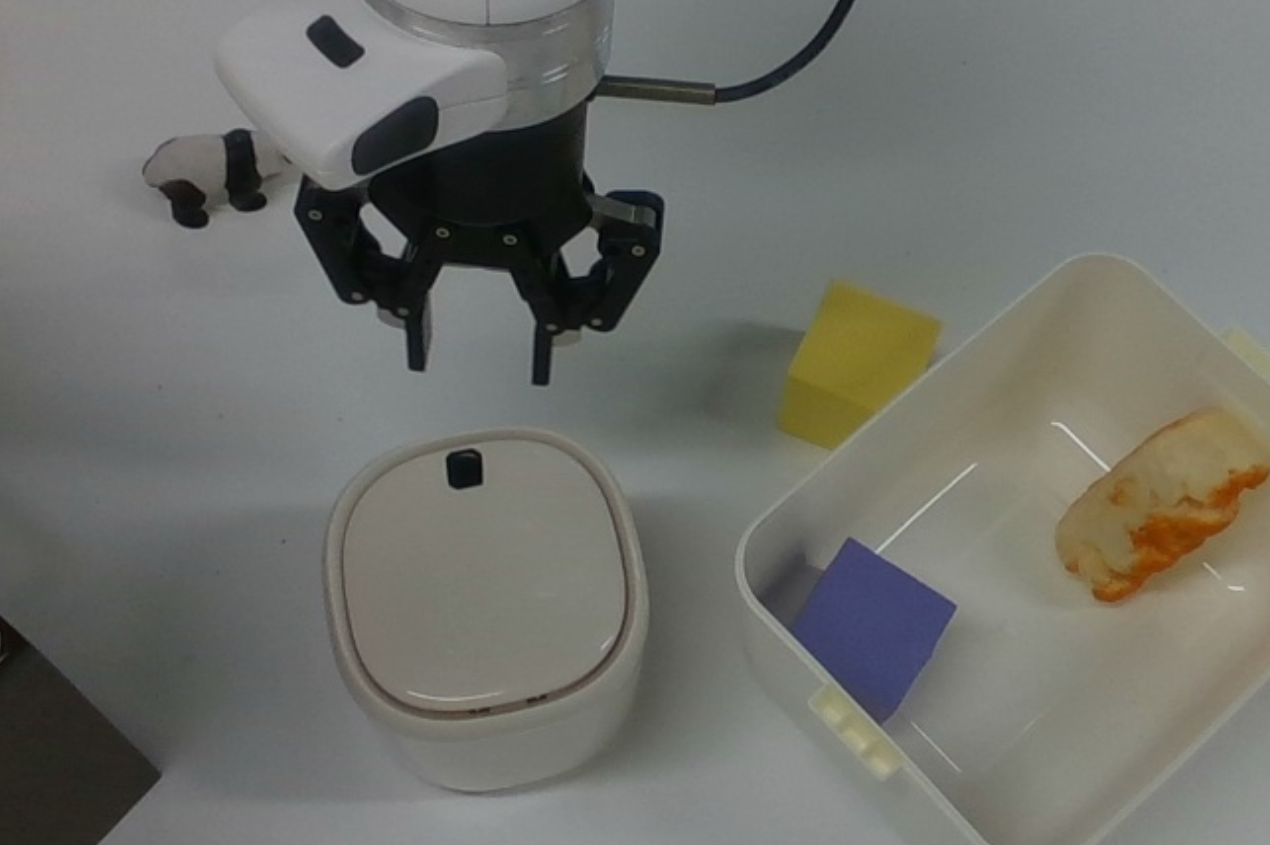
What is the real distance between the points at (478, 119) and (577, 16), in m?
0.046
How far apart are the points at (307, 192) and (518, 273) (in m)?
0.085
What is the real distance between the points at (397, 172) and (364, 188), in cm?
4.5
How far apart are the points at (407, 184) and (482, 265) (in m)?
0.071
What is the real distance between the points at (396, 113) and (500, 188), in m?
0.072
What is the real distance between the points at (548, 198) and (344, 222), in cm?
9.1
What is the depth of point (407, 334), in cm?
72.4
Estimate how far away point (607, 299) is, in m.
0.693
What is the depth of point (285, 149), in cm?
54.9
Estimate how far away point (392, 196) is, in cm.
65.4
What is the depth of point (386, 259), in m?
0.709
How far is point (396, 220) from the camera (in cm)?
66.5
